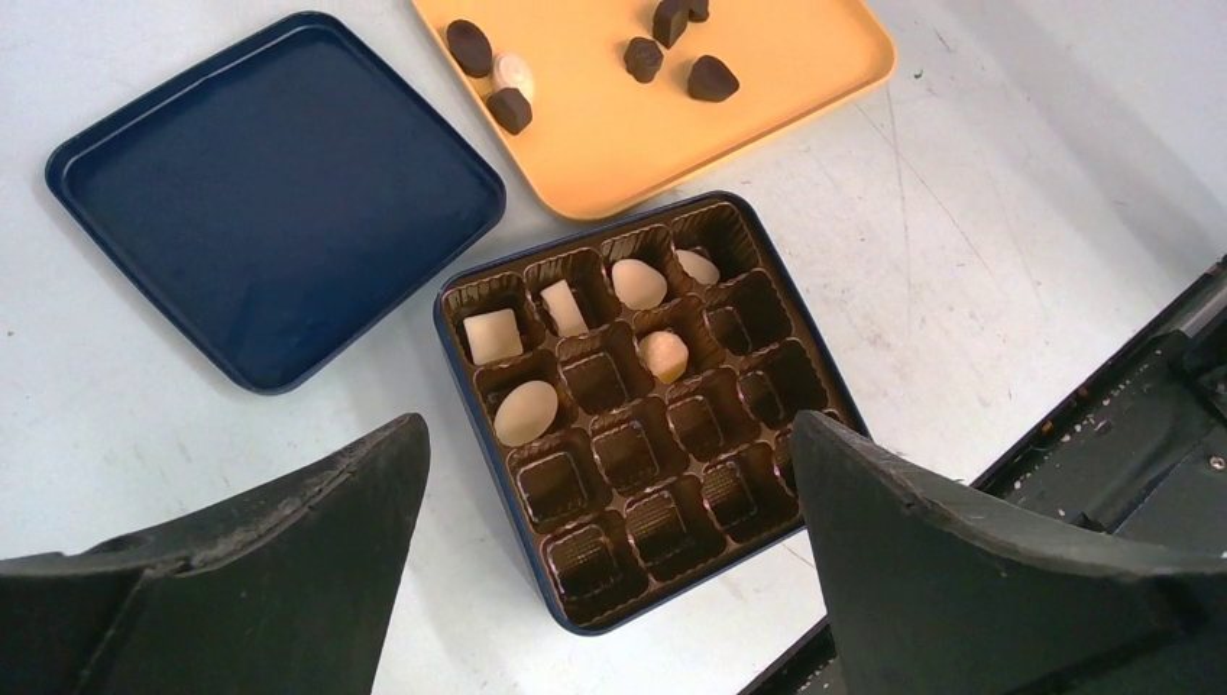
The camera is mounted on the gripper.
Which half of the picture (left or right) would you mask so that the dark blue lid stays visible?
right
If pixel rows were numbered from the bottom of the photo upward, which of the brown gridded insert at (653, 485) or the dark blue lid would sit on a higher-numbered row?
the dark blue lid
Suppose a caption reads 'the brown gridded insert appears on the right side of the dark blue lid'. Is the caption correct?
yes
If y coordinates were measured upward from the bottom edge of the photo, which of the dark blue lid or the brown gridded insert would have the smaller y?
the brown gridded insert
